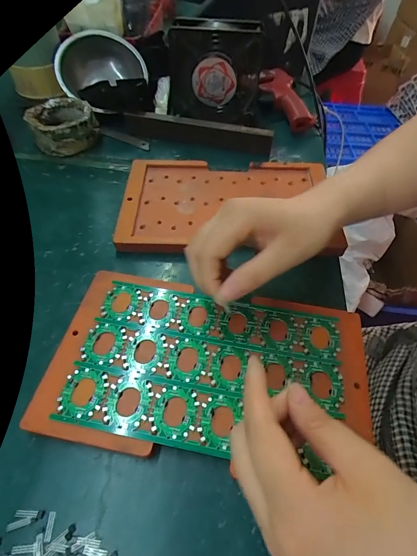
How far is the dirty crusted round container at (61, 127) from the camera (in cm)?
43.7
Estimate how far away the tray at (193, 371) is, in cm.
24.5
